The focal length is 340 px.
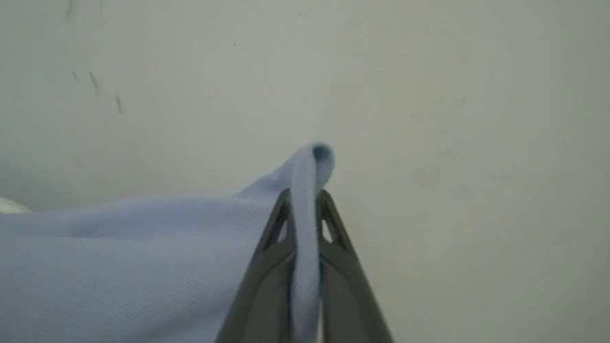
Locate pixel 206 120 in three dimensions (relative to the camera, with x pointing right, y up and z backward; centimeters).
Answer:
(-7.6, 3.9, -26.0)

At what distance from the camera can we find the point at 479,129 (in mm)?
264

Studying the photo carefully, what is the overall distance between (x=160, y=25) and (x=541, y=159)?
31.3cm

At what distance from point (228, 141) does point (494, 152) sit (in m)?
0.22

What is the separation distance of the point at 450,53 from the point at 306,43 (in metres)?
0.10

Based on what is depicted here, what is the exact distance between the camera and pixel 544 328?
1.354 ft

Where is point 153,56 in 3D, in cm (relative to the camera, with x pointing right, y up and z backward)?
(-10.6, 8.1, -23.3)

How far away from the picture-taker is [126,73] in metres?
0.24

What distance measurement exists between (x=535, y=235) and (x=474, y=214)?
73 mm

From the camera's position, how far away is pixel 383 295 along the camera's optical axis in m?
0.37

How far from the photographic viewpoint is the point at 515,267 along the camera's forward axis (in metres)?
0.35

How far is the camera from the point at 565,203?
0.31 m

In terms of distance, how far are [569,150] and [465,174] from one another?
0.09 m

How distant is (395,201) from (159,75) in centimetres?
21.7

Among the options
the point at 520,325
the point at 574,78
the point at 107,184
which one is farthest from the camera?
the point at 520,325

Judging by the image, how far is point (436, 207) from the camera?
0.31 meters

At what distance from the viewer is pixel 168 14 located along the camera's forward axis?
0.22 m

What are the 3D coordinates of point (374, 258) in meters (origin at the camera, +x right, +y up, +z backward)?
(0.068, -0.086, -0.341)

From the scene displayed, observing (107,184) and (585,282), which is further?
(585,282)

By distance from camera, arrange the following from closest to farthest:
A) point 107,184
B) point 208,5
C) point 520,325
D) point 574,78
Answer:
point 208,5 → point 574,78 → point 107,184 → point 520,325

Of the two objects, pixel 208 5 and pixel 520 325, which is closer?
pixel 208 5

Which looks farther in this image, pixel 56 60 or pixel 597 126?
pixel 597 126

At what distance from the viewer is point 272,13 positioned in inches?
8.57
